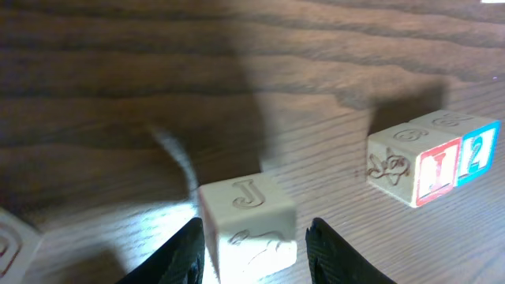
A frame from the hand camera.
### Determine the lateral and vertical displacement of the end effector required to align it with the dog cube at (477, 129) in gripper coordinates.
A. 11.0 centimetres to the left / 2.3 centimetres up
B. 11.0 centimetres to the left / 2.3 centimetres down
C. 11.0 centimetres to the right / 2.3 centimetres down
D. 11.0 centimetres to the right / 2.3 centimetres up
D. 11.0 centimetres to the right / 2.3 centimetres up

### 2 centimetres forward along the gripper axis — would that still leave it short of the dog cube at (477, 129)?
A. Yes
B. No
A. Yes

